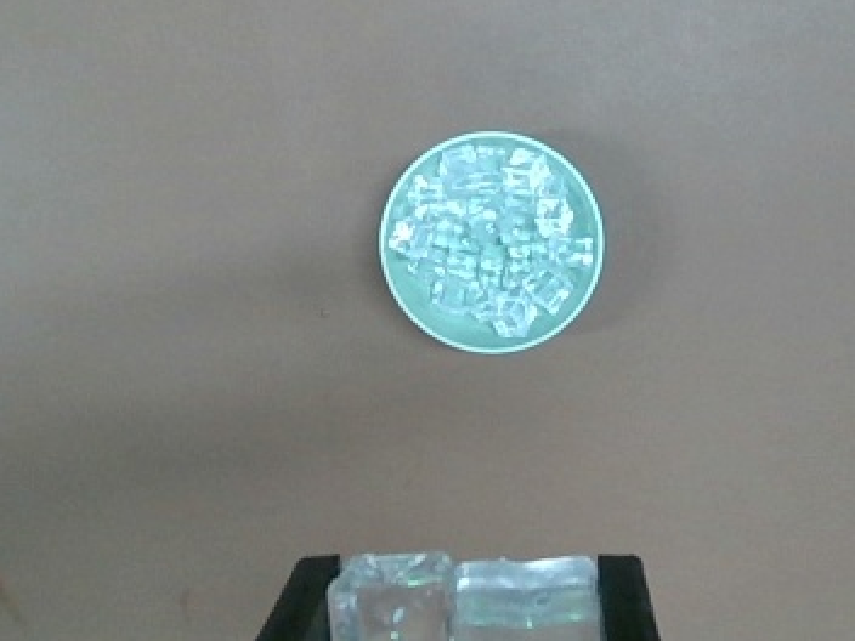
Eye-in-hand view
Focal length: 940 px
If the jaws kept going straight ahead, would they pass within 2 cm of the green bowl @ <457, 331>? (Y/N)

N

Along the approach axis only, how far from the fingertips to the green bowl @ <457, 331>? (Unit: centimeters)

41.4 cm

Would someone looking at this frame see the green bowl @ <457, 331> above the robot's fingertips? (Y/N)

Y

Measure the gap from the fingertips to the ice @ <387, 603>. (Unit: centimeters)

2.3 cm

